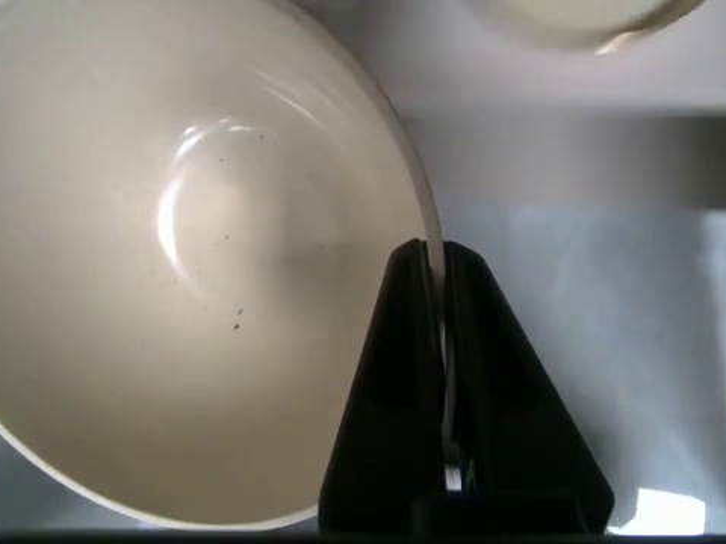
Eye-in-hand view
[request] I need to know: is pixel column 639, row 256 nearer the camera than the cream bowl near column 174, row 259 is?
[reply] no
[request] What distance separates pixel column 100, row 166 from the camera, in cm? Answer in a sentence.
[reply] Pixel column 100, row 166 has a depth from the camera of 16.2 centimeters.
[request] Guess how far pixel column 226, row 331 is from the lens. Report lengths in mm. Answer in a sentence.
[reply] From the viewpoint of this photo, pixel column 226, row 331 is 174 millimeters away.
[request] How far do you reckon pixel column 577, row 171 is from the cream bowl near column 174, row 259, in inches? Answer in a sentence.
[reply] Pixel column 577, row 171 and the cream bowl near column 174, row 259 sit about 18.2 inches from each other.
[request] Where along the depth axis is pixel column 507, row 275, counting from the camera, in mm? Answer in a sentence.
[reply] The camera is separated from pixel column 507, row 275 by 660 millimeters.
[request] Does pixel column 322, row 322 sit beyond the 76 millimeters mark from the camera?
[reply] yes
